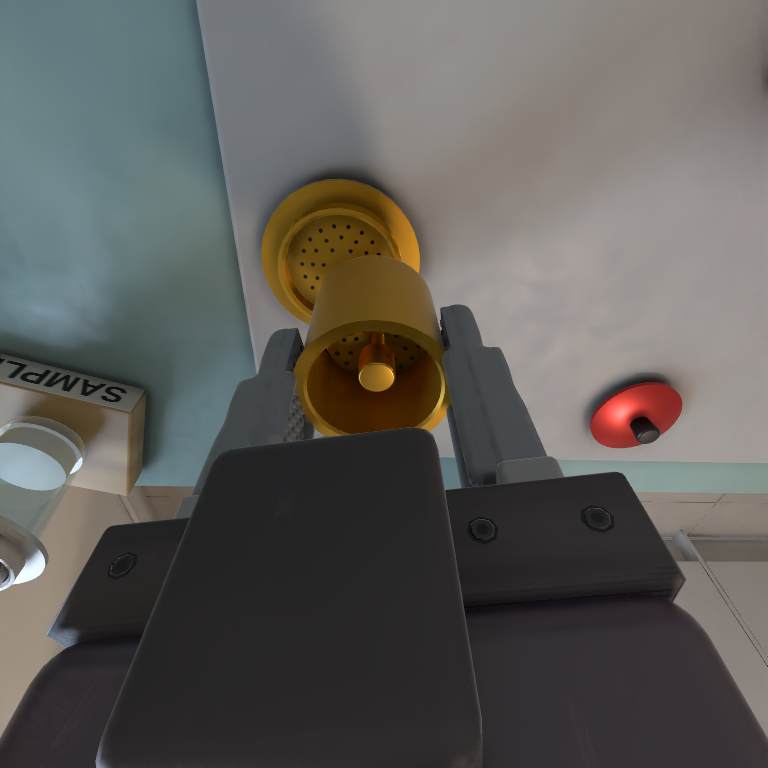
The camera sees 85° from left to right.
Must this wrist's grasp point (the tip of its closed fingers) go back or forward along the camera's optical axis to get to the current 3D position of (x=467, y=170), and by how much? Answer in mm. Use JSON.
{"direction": "forward", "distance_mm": 34}

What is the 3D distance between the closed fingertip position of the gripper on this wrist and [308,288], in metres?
0.076

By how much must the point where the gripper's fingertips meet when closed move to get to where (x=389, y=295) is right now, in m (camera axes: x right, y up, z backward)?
(0.005, 0.016, 0.019)

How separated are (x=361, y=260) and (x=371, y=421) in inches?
2.45

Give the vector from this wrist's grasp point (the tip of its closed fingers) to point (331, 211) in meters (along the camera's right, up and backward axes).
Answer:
(-0.019, 0.062, -0.026)

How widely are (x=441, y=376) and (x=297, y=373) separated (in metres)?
0.046

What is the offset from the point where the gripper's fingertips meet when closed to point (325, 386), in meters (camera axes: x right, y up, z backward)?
(-0.019, -0.014, -0.002)

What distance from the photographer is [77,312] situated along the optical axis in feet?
0.797

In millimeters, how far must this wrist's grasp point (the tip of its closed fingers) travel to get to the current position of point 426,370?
22

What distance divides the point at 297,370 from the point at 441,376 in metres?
0.046

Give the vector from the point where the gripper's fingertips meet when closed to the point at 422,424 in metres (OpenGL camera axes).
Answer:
(0.017, -0.028, 0.009)

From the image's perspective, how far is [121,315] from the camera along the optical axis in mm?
245

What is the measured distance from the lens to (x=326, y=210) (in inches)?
7.21

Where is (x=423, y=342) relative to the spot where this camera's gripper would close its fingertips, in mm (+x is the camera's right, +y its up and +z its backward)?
(16, -1, 31)

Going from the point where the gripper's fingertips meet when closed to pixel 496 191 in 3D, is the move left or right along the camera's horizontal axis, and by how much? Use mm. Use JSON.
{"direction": "right", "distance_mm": 57}

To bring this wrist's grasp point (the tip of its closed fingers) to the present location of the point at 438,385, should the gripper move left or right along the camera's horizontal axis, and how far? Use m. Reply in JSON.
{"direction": "right", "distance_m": 0.022}

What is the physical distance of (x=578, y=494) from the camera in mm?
69

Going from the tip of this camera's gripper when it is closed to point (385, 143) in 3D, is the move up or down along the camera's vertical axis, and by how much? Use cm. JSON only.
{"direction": "up", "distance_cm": 9.2}

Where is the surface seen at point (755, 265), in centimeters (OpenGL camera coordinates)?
(19.9, 6.3, -22.4)

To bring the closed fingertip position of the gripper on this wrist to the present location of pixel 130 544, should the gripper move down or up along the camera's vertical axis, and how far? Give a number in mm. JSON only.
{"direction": "down", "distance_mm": 42}
